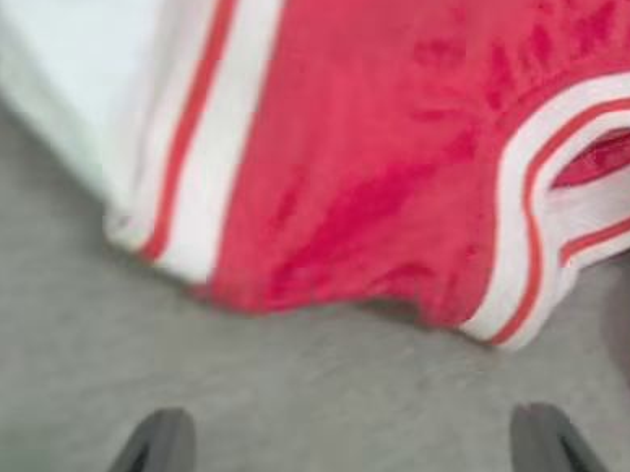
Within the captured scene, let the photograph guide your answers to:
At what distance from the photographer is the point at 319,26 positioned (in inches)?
5.97

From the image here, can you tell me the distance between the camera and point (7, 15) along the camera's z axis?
13.1 centimetres

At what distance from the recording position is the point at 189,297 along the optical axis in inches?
5.94

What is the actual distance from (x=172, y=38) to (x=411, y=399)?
0.272 ft

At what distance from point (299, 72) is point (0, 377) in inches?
2.95

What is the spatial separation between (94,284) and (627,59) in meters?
0.15

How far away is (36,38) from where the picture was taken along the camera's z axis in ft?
0.43

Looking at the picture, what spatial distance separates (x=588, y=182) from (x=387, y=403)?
0.10 m

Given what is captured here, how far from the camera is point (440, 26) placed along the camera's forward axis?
6.93 inches

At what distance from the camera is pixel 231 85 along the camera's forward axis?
0.15 metres

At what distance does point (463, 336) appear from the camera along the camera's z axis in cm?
17.5

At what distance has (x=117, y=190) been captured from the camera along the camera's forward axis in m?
0.14

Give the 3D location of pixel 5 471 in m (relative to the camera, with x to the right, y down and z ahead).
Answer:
(-0.047, 0.036, 0.120)

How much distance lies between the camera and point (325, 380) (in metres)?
0.15

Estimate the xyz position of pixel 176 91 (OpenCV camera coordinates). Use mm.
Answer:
(-24, -25, 142)

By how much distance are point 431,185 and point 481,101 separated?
0.03 meters

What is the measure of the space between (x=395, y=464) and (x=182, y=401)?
0.142 ft

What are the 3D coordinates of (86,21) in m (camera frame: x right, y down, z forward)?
(-0.037, -0.034, 0.134)
